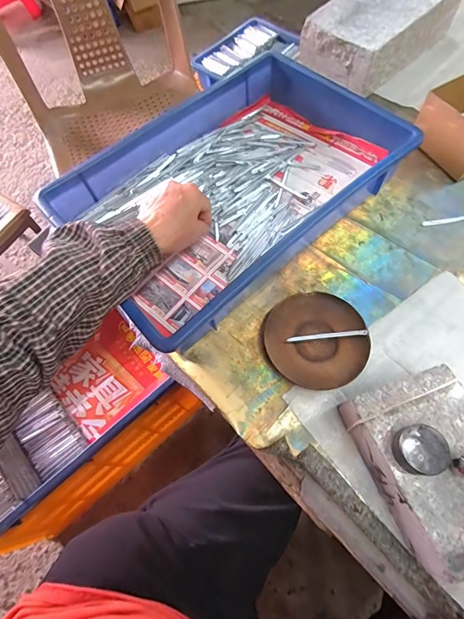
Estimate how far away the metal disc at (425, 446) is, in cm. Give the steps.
Endpoints: (391, 449), (450, 449)
True size ≈ 4.9 cm
Size in the image = 450 − 391 = 59 px
Focal length ≈ 340 px
Distance = focal length × true size / size in the image = 340 × 4.9 / 59 = 28.2 cm
